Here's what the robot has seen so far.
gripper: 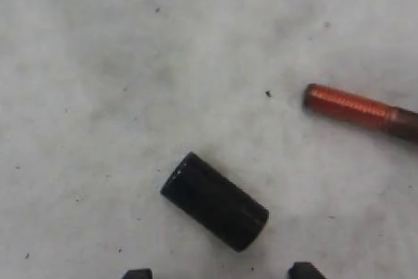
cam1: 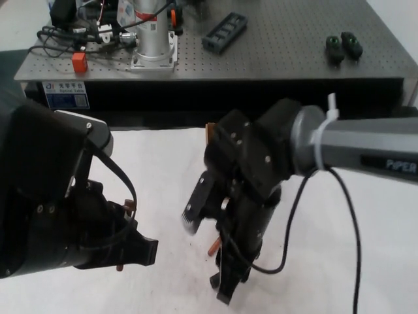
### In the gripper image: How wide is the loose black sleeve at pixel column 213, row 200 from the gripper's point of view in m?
0.017

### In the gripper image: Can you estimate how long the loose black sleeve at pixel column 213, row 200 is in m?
0.034

